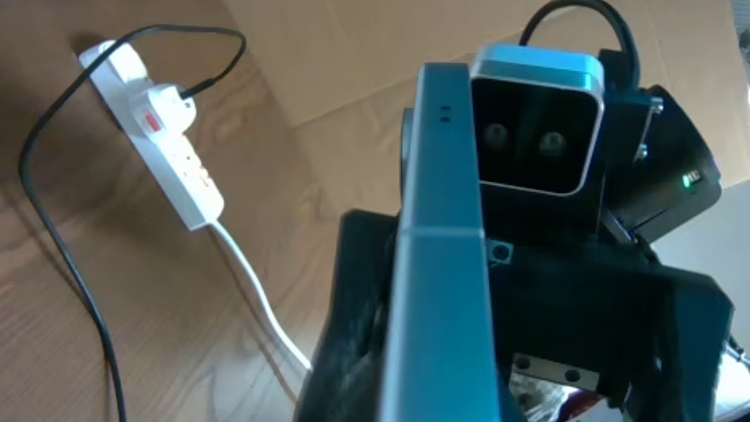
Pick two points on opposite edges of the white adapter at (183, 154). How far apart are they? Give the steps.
Physical size ≈ 19.3 cm
Edges: (115, 52), (221, 211)
Size in pixels = √((221 - 115)² + (211 - 52)²) = 191 px
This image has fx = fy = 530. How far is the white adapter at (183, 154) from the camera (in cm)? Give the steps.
Depth = focal length × physical size / size in pixels = 530 × 19.3 / 191 = 53.6 cm
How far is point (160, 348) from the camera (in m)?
0.46
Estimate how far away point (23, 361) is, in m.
0.34
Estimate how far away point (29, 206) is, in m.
0.39
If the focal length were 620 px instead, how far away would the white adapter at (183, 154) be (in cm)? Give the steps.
Depth = focal length × physical size / size in pixels = 620 × 19.3 / 191 = 62.6 cm
